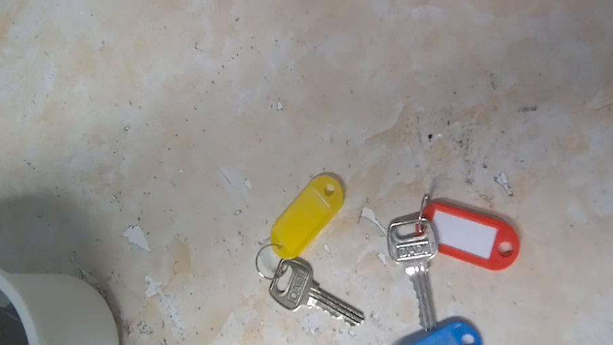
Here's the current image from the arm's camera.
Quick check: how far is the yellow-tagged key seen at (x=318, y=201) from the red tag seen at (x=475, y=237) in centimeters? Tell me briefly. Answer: roughly 7.9 cm
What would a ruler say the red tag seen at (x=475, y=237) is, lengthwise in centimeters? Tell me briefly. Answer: Estimated 4.0 cm.
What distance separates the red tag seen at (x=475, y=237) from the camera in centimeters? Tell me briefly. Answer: Approximately 21.4 cm.
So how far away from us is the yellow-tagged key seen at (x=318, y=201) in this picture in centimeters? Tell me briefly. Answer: It's roughly 23.6 cm from the lens.
